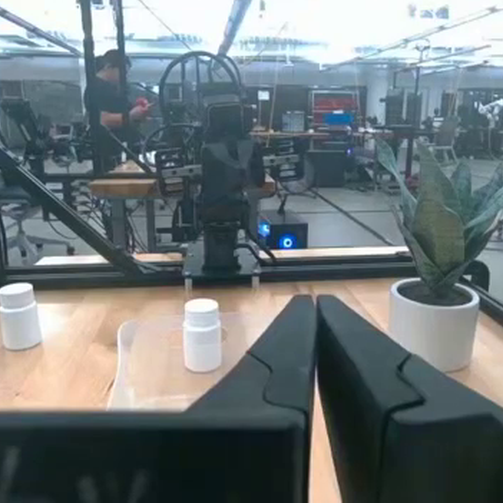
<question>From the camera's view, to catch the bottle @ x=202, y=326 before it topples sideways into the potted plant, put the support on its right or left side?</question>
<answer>right</answer>
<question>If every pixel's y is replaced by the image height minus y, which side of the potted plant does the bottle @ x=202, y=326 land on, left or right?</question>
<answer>left</answer>
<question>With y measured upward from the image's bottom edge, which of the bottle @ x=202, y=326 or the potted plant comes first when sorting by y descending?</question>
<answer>the potted plant</answer>
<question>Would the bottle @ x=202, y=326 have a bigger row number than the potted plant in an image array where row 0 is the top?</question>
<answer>yes</answer>
